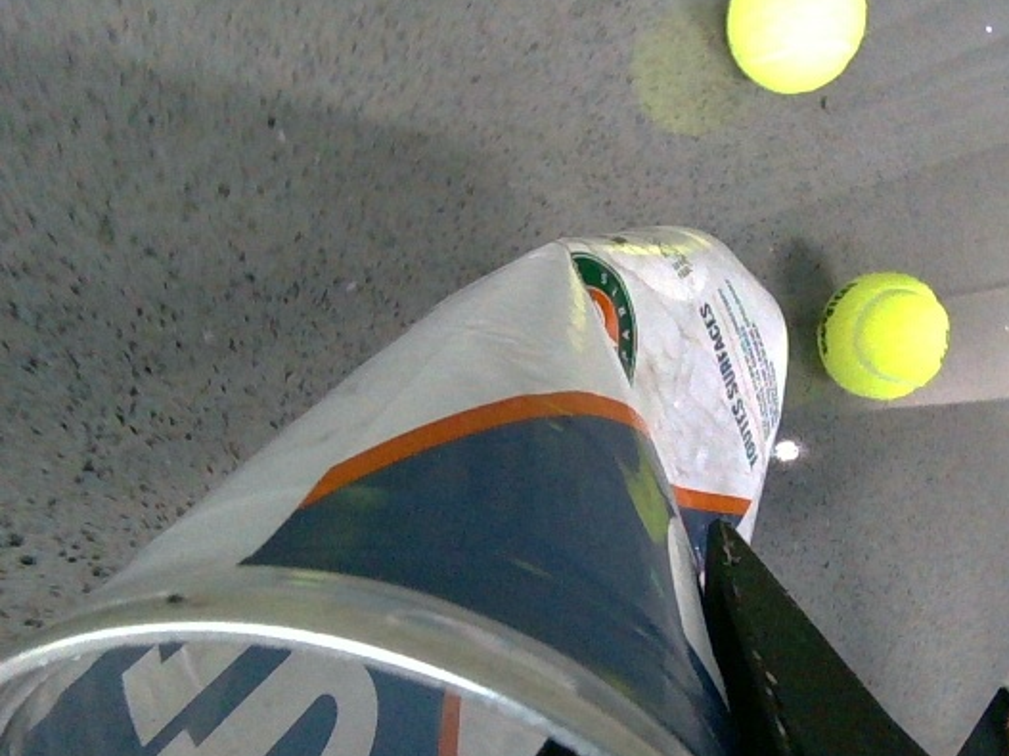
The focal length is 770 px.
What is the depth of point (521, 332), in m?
0.11
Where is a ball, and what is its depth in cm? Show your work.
Pixel: (797, 12)
Endpoints: (728, 18), (866, 18)
Size in the image = 866 - 728 = 138 px
Actual size ≈ 6.5 cm
Distance from the camera = focal length * actual size / size in the image = 770 * 6.5 / 138 = 36.3 cm
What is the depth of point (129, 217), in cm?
18.3
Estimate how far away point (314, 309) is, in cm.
21.5
